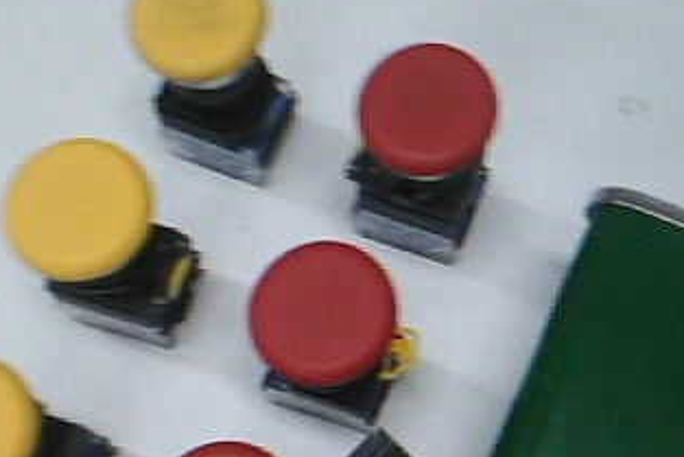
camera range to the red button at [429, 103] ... 28.1 cm
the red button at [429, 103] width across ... 3.5 cm
